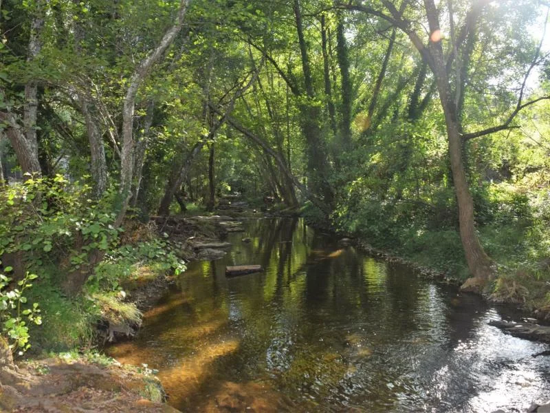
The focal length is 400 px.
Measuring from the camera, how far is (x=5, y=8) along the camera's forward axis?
34.0ft

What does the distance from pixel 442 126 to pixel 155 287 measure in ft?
45.3

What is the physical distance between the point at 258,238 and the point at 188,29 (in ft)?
47.8

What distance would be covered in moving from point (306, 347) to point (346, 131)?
56.5 feet

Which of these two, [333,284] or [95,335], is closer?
[95,335]

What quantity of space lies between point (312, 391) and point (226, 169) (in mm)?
39437

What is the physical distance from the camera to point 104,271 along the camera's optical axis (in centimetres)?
702

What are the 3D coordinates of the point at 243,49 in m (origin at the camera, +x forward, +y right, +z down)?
(23.55, -1.87, -9.16)

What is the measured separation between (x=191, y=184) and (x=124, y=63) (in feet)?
121

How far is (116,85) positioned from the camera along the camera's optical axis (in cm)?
977

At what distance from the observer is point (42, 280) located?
24.7 ft

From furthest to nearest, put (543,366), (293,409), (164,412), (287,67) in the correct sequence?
(287,67), (543,366), (293,409), (164,412)

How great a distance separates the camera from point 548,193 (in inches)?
642

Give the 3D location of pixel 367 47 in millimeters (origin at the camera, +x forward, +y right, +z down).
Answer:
(26484, 6090, -10482)

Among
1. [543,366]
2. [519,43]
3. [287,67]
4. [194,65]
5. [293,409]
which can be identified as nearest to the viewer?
[293,409]

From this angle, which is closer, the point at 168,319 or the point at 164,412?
the point at 164,412

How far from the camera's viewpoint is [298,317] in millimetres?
10227

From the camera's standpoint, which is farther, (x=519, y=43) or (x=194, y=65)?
(x=194, y=65)

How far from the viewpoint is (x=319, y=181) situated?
2447 cm

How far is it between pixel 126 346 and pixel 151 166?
1287 centimetres

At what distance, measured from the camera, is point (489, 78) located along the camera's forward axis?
13.8 metres

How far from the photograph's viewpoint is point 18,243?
21.2 feet

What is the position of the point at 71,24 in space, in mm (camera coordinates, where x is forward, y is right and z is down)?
(9977, -5057, -4511)
